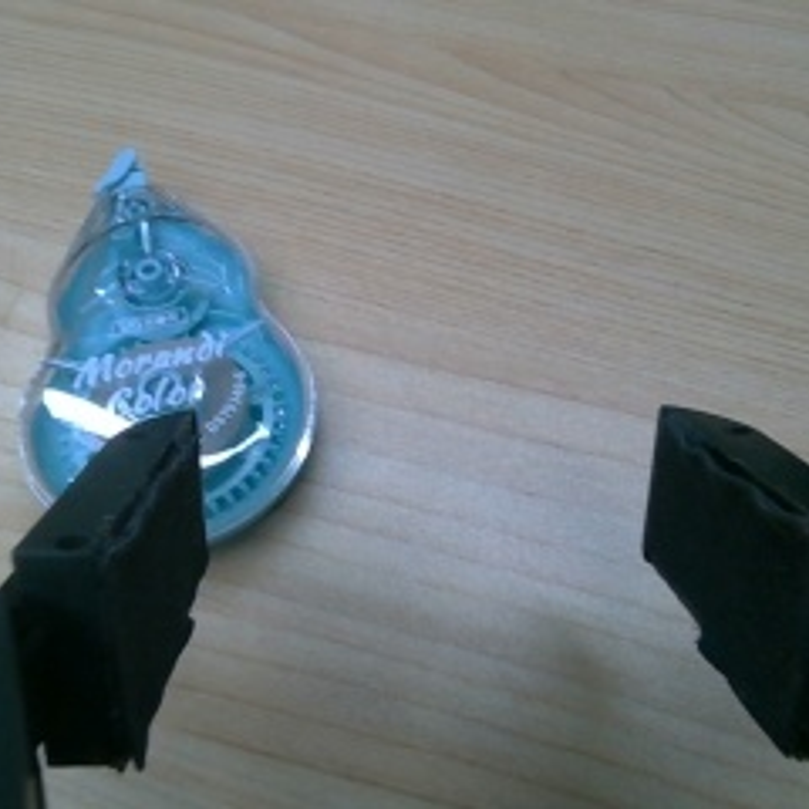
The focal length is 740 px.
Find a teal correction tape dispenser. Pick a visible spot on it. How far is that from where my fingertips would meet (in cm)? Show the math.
Where the fingertips would meet: pixel (420, 446), depth ≈ 11.2 cm
Teal correction tape dispenser: pixel (173, 345), depth ≈ 13.2 cm
Forward = object depth - fingertip depth = 13.2 - 11.2 = 2.0 cm
Right of the fingertips ≈ -4.3 cm
Down from the fingertips ≈ -1.7 cm
Straight-line distance = √(forward² + right² + down²) = √(2.0² + (-4.3)² + (-1.7)²) = 5.0 cm
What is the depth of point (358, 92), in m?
0.20
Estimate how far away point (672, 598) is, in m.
0.12
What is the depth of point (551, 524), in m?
0.13
